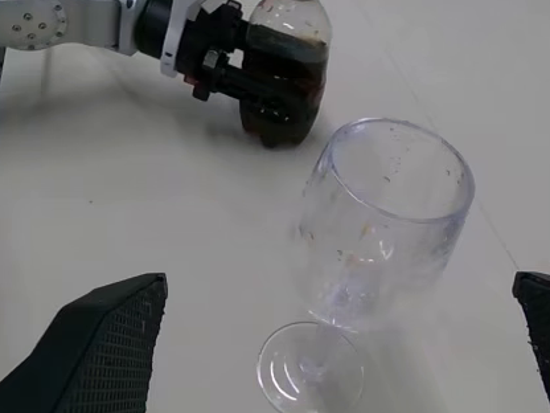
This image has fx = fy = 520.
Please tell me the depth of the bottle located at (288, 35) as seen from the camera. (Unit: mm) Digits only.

385

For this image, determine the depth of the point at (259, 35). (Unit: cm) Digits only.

38.7

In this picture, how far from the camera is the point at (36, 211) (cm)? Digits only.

37.7

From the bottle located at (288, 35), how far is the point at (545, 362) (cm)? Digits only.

33.5

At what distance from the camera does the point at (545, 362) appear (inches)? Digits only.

3.5

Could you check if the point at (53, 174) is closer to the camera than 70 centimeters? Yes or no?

yes

